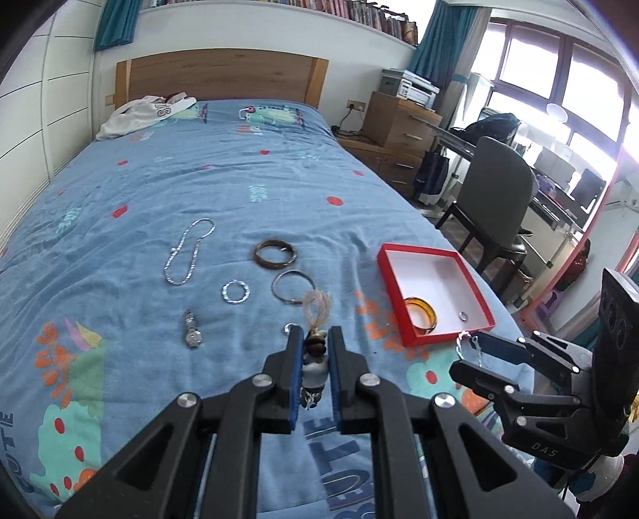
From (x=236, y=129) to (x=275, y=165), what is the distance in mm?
504

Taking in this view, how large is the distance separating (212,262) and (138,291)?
13.7cm

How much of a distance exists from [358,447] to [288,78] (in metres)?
1.952

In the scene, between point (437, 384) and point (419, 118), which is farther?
point (419, 118)

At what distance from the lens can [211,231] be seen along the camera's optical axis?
435mm

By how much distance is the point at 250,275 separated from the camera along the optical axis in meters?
0.384

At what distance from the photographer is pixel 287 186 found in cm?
64.9

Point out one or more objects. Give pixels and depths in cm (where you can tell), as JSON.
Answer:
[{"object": "wooden headboard", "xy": [220, 73], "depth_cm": 117.5}, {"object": "dark brown bangle", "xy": [276, 252]}, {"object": "pale tassel", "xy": [317, 306]}, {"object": "thin metal bangle", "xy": [292, 287]}, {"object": "watch", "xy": [193, 334], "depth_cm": 29.4}, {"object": "bed", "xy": [240, 167], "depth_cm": 67.7}]

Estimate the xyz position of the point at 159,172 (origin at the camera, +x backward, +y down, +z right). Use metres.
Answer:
(-0.566, -0.279, -0.455)

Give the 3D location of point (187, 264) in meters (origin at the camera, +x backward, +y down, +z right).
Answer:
(-0.368, -0.007, -0.215)

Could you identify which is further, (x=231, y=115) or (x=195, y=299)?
(x=231, y=115)

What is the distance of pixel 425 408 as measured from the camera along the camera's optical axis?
6.7 cm

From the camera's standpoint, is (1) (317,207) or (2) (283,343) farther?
(1) (317,207)

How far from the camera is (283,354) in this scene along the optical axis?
3.79 inches

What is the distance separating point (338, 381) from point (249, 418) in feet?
0.109

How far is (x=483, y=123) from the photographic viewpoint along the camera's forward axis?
3.496 ft

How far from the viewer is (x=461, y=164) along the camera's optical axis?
1.635 metres

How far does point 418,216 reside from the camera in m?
0.697
